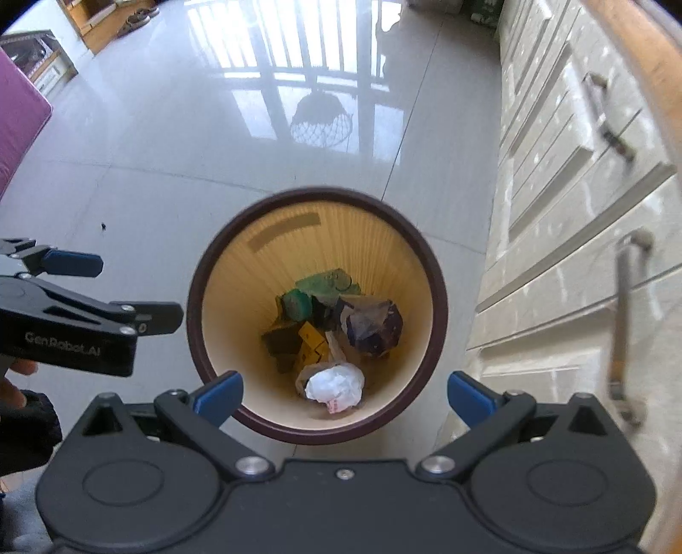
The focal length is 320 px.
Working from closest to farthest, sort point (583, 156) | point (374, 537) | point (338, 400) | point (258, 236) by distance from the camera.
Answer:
point (374, 537), point (583, 156), point (338, 400), point (258, 236)

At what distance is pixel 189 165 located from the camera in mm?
663

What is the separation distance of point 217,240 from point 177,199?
458 millimetres

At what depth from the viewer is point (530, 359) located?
0.808ft

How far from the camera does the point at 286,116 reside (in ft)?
2.253

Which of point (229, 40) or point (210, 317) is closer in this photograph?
point (210, 317)

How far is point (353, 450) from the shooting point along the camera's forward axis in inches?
19.21

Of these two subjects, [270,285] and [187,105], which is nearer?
[270,285]

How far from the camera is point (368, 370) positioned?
1.603ft

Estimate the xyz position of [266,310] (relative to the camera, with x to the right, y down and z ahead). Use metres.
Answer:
(-0.119, 0.021, 0.448)

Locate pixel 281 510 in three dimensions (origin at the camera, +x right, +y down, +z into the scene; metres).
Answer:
(-0.011, 0.036, 0.044)

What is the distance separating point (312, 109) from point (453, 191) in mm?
401

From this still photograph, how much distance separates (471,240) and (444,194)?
11.4 centimetres

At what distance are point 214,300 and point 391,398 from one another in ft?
0.675

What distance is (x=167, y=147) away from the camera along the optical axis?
0.690 meters

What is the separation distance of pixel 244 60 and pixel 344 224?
86.9cm

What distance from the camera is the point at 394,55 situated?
2.449ft

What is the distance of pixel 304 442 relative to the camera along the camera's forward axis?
0.821ft

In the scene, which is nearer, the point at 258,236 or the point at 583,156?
the point at 583,156

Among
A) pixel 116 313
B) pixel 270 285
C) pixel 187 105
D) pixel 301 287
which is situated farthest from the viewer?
pixel 187 105

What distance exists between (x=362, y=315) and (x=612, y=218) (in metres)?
0.289

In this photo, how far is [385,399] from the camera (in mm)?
285

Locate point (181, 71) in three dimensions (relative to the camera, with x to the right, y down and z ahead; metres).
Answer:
(-0.593, -0.798, 0.799)
